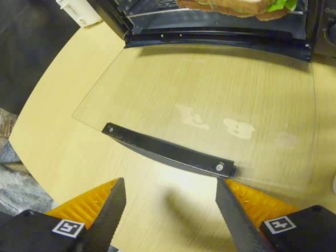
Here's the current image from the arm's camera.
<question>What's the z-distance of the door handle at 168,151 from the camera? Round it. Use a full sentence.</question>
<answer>The camera is separated from the door handle at 168,151 by 8 in.</answer>
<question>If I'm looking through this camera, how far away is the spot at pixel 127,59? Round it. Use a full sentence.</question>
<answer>In this image, the depth of the spot at pixel 127,59 is roughly 12 in.</answer>
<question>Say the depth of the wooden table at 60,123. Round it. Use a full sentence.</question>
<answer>Measured from the camera, the wooden table at 60,123 is 13 in away.</answer>
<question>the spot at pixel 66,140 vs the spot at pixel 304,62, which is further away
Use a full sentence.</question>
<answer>For the spot at pixel 66,140 versus the spot at pixel 304,62, the deeper object is the spot at pixel 66,140.</answer>
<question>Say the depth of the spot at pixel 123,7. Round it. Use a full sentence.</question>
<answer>The estimated depth of the spot at pixel 123,7 from the camera is 8 in.</answer>
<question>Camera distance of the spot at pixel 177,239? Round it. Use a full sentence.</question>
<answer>The z-distance from the camera to the spot at pixel 177,239 is 6 in.</answer>
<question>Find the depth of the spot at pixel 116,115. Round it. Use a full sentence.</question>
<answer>The z-distance from the camera to the spot at pixel 116,115 is 10 in.</answer>
